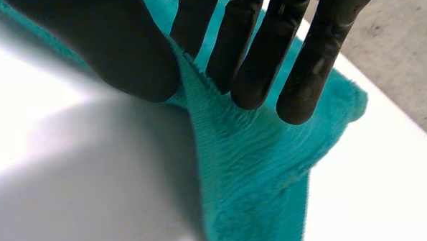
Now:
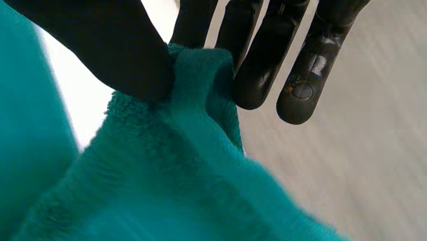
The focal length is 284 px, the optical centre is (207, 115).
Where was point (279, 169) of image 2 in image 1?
[379, 71]
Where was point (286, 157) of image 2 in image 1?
[384, 56]
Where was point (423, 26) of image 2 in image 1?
out of view
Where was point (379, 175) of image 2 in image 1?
out of view
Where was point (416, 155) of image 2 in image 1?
out of view
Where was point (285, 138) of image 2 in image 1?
[377, 37]
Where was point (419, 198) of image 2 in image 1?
out of view
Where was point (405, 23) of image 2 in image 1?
out of view
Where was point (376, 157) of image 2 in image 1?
out of view
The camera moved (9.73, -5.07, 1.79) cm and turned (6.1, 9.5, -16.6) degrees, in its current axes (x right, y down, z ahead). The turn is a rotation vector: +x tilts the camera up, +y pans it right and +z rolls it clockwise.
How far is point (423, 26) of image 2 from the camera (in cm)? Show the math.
Match in image 1: out of view, so can't triangulate
Depth ≈ 47.3 cm
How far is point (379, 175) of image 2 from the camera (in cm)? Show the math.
Match in image 1: out of view, so can't triangulate
Depth ≈ 50.5 cm
